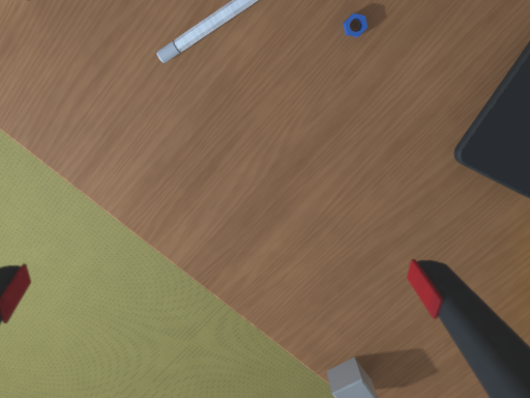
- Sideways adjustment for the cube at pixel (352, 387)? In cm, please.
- Right by 11.0 cm.
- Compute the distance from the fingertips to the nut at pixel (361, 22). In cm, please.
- About 22.9 cm.
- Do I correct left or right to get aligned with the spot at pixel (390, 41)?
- Right.
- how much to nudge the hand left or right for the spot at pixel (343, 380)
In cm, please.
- Right by 10.5 cm.
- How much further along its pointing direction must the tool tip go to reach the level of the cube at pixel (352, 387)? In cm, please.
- About 13.5 cm.
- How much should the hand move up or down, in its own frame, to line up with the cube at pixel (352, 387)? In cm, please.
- Down by 22.2 cm.
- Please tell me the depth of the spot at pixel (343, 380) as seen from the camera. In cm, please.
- About 33.1 cm.
